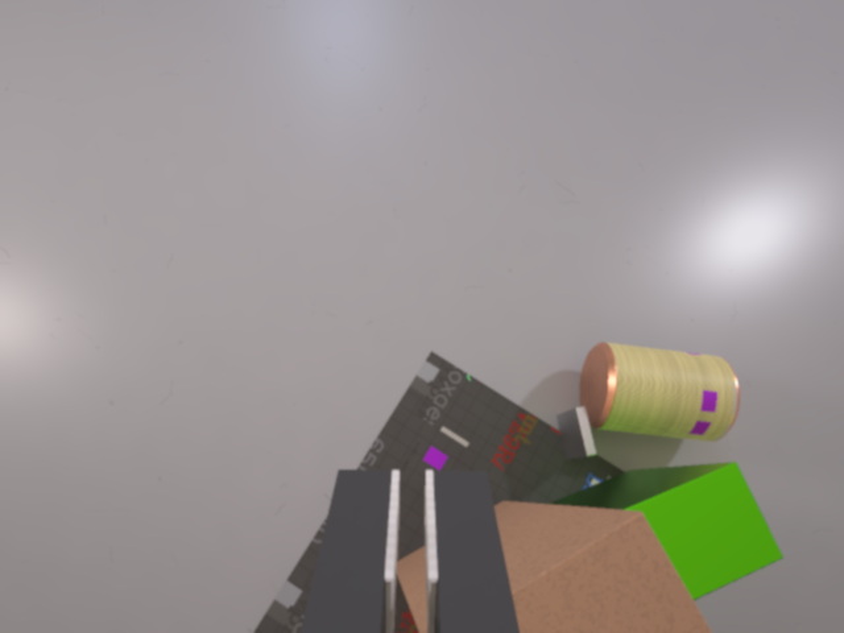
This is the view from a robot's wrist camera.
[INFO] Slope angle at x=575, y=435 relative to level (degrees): 89 deg
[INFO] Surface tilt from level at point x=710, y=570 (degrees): 0 deg
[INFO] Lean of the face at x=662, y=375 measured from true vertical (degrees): 80 deg
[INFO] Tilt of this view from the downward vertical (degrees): 18 deg
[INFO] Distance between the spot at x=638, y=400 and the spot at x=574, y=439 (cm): 6.3 cm
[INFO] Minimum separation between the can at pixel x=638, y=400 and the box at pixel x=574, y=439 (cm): 0.9 cm
